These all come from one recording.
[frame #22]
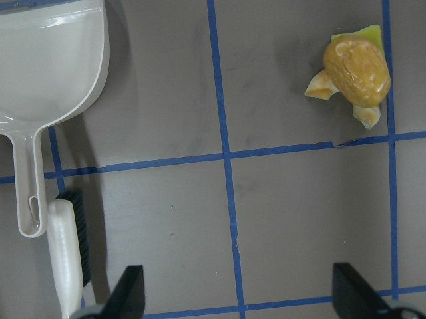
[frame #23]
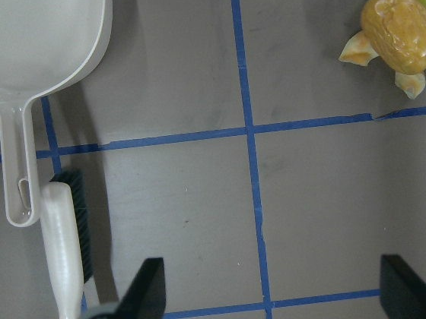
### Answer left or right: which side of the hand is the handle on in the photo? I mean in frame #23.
left

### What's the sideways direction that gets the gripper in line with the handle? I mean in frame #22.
left

